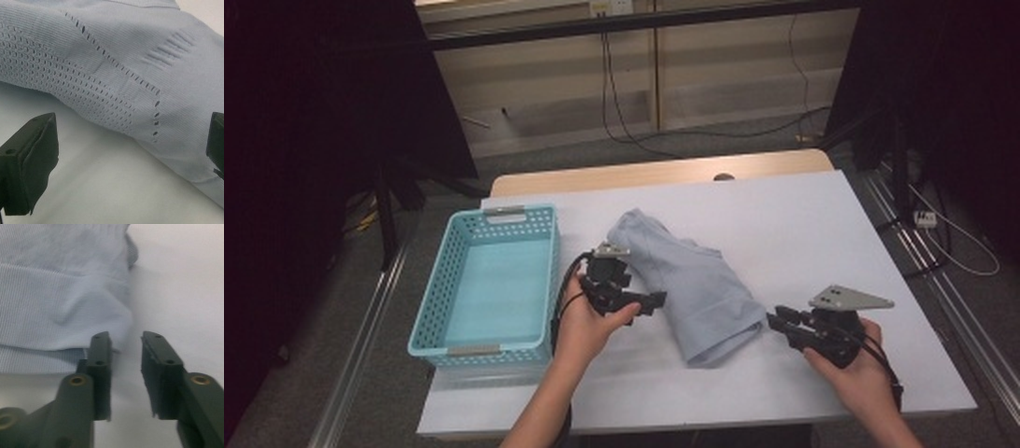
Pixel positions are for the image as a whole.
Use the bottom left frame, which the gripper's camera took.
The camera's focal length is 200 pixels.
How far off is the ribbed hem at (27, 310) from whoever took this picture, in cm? About 14.5 centimeters.
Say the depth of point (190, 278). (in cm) About 19.4 centimeters.
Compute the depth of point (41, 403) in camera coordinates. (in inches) About 5.1 inches.
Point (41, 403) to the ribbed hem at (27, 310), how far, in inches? About 2.6 inches.
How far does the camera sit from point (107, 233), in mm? About 175 millimeters.
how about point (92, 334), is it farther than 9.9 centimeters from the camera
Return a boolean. True
